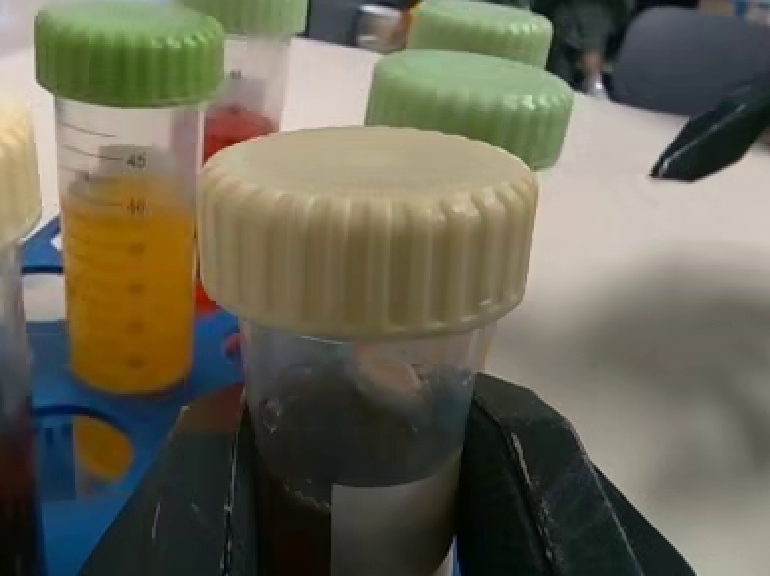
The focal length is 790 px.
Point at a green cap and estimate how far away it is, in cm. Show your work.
Pixel: (105, 54)
Edges: (36, 53), (222, 53)
Size in pixels = 222 − 36 = 186 px
Physical size ≈ 3.4 cm
Distance = focal length × physical size ÷ size in pixels = 790 × 3.4 ÷ 186 = 14.4 cm
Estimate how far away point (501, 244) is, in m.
0.071
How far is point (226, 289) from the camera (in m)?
0.075
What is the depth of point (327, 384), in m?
0.075
